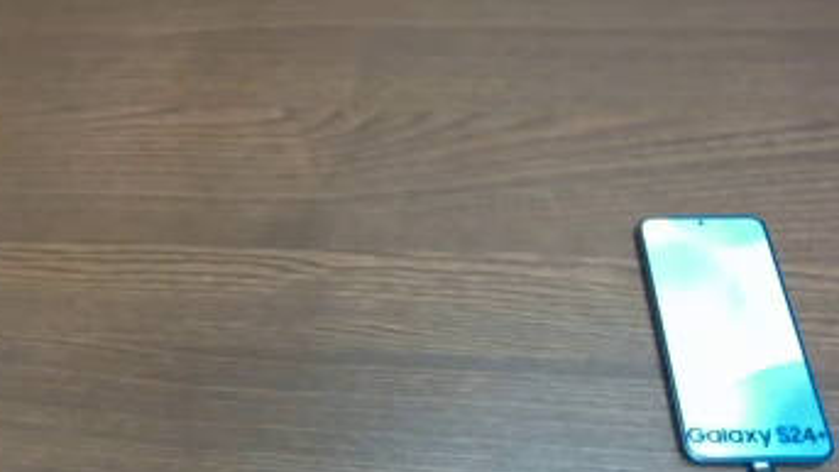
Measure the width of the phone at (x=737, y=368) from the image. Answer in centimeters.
Around 7.8 centimeters across.

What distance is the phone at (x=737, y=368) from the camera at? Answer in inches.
That's 17.0 inches.

